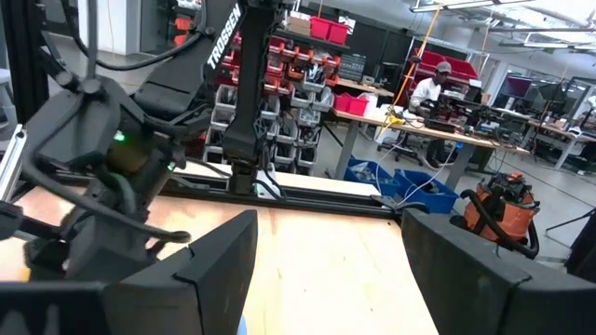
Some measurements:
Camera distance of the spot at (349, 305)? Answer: 0.433 metres
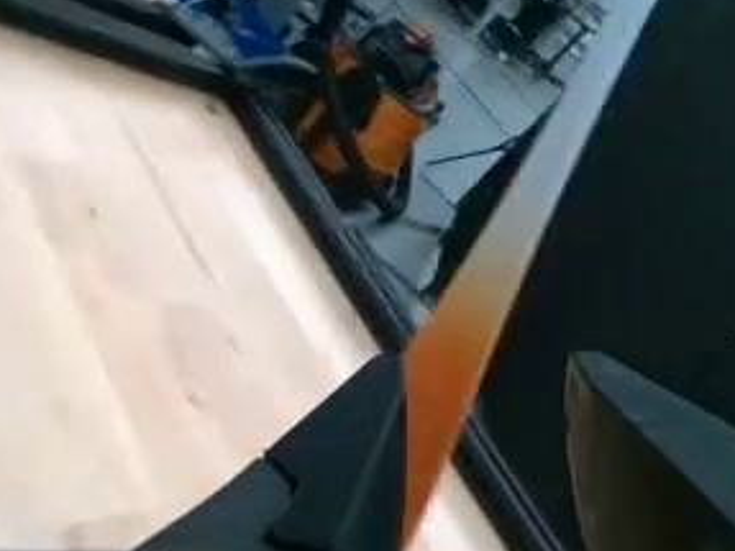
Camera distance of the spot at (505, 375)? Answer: 2.485 metres
